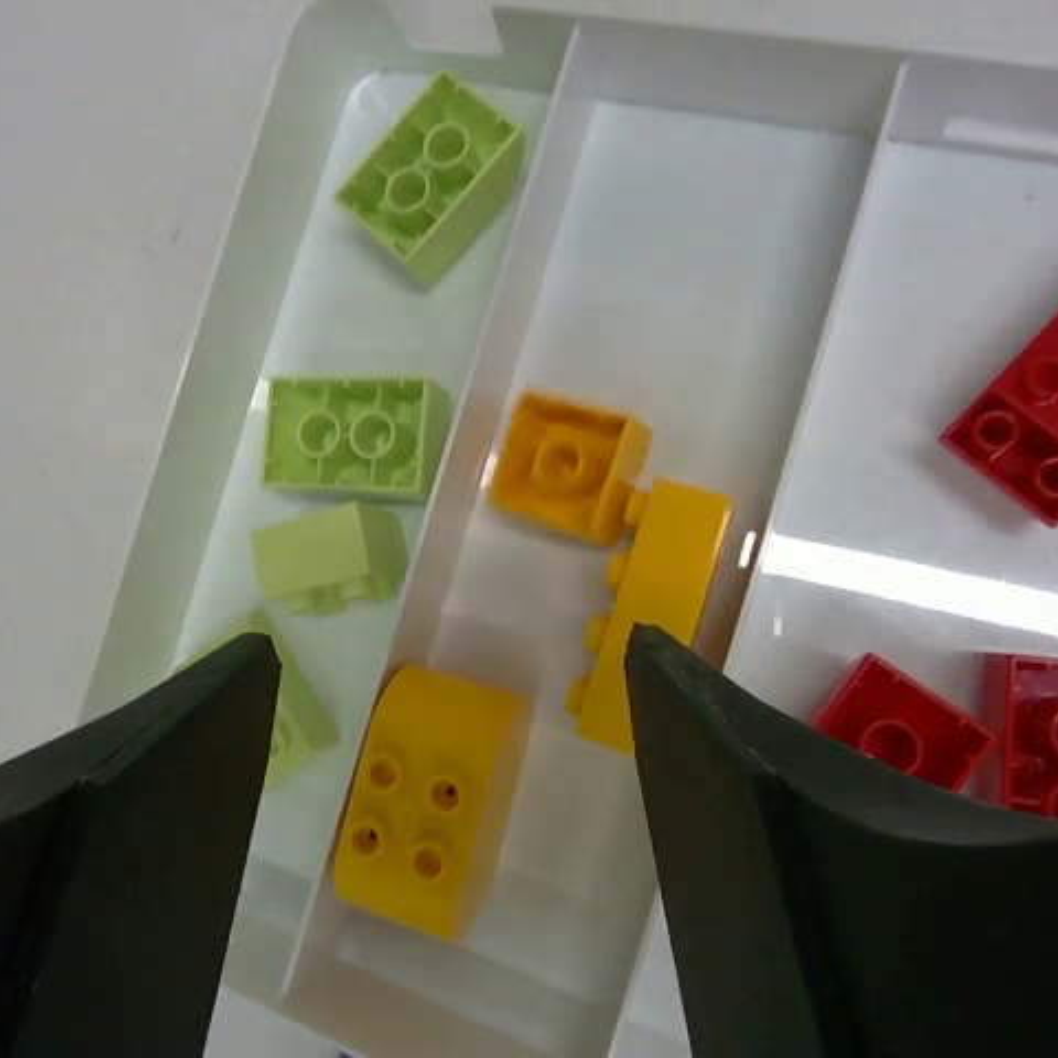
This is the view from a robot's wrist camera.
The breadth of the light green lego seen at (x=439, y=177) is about 47 mm.
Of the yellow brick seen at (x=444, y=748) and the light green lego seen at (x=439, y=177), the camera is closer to the yellow brick.
